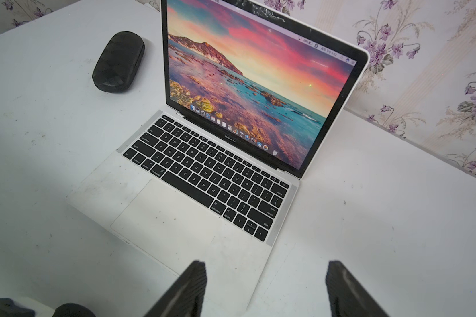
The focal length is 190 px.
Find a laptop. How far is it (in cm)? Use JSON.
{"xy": [193, 190], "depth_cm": 31.9}
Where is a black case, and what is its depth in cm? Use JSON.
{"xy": [119, 62], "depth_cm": 38.9}
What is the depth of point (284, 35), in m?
0.241
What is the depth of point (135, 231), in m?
0.283
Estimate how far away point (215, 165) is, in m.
0.344
